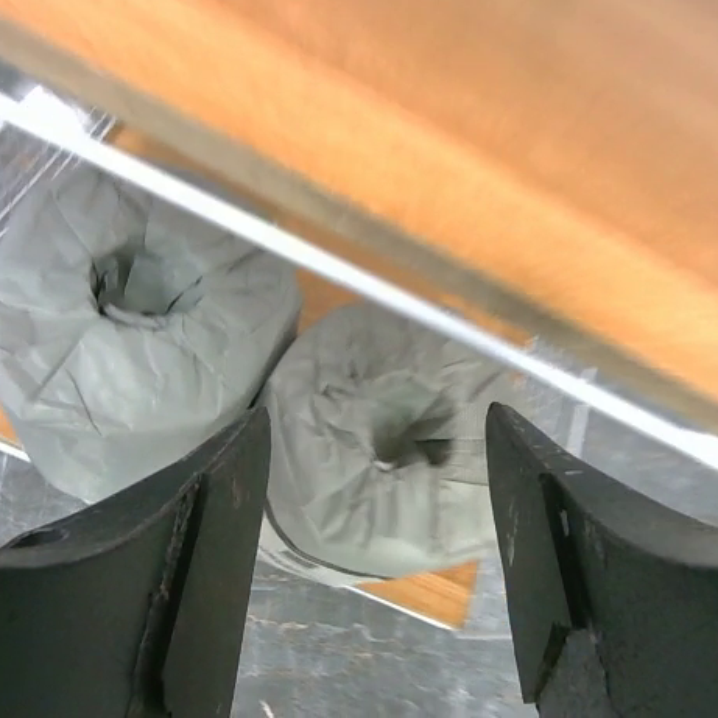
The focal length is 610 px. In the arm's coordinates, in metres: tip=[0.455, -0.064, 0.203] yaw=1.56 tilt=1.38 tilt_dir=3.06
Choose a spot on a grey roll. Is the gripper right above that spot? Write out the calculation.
Grey roll: pixel (136, 324)
Spot straight below the gripper: (379, 422)
Gap right in the picture: about -0.063 m
Gap up in the picture: about 0.047 m
Picture right, in the arm's axes = (cos(yaw), sin(yaw)) = (cos(1.56), sin(1.56)) = (0.011, 1.000)
Picture up, in the arm's axes = (-sin(yaw), cos(yaw)) = (-1.000, 0.011)
Move = gap right * picture right + gap up * picture up = -0.063 * (0.011, 1.000) + 0.047 * (-1.000, 0.011) = (-0.048, -0.062) m
New position = tip + move = (0.455, -0.064) + (-0.048, -0.062) = (0.407, -0.126) m
Distance to move = sqrt((-0.048)^2 + (-0.062)^2) = 0.078 m
Lined up (within 0.02 m)? 0.078 >= 0.02, so no
